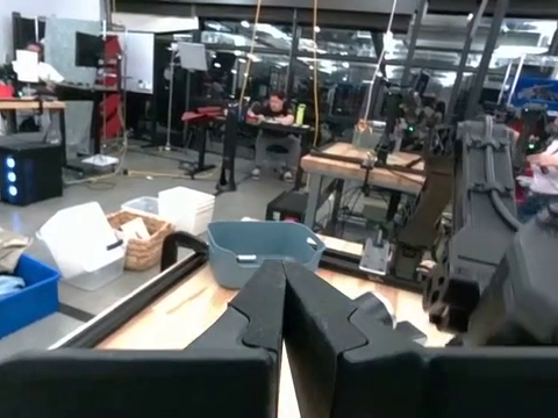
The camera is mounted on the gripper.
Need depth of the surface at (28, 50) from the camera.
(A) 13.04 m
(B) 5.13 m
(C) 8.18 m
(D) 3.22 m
D
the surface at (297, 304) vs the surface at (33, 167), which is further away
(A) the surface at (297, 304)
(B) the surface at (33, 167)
B
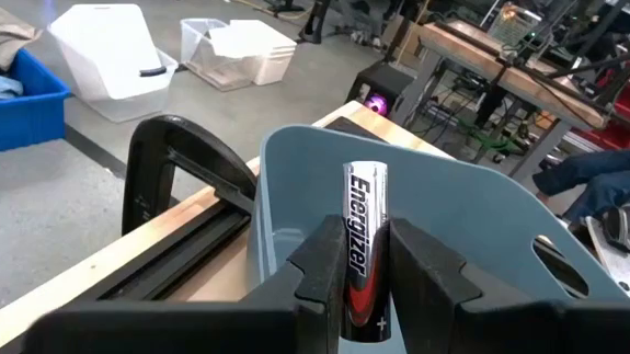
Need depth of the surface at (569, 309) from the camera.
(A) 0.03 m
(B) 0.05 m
A
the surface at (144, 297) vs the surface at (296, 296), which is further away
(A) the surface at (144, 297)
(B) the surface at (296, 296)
A
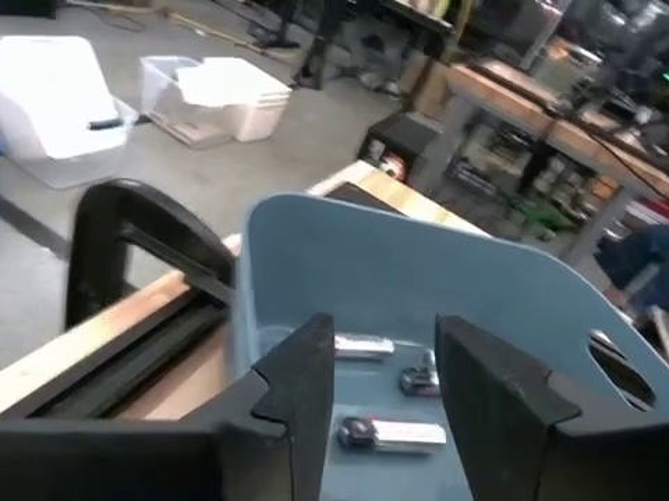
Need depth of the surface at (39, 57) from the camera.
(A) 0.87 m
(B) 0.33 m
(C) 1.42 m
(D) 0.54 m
C
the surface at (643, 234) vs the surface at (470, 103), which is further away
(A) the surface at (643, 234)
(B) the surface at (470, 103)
A
